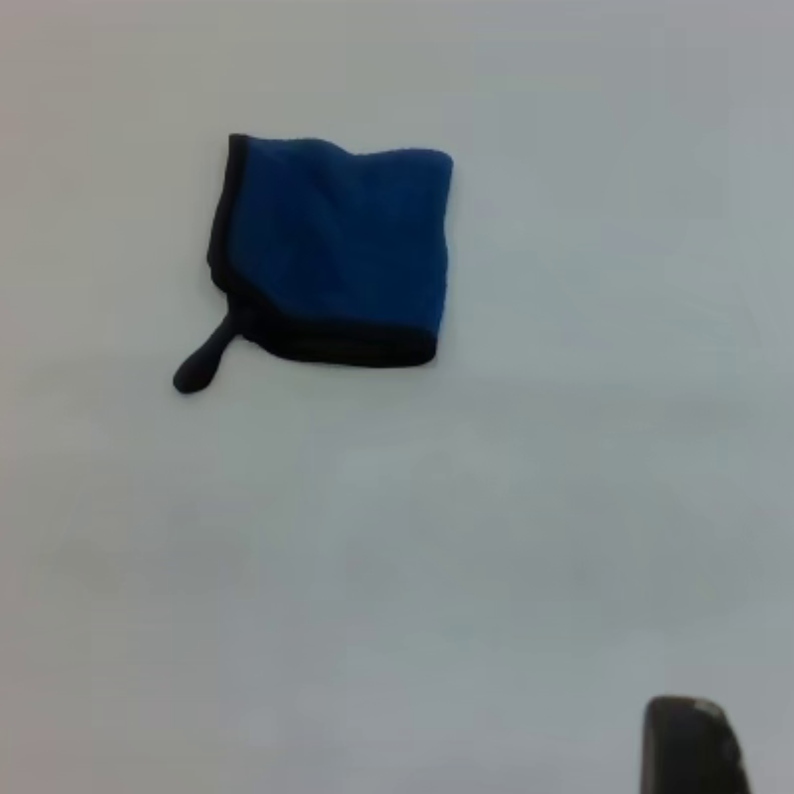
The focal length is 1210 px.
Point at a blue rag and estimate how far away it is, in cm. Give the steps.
Pixel: (331, 257)
Edges: (207, 263), (446, 280)
Size in pixels = √((446 - 207)² + (280 - 263)²) = 240 px
Real size ≈ 11.0 cm
Distance from the camera = focal length × real size / size in pixels = 1210 × 11.0 / 240 = 55.5 cm
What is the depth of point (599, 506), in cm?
51.2
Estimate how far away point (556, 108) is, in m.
0.614
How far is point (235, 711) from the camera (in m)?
0.467
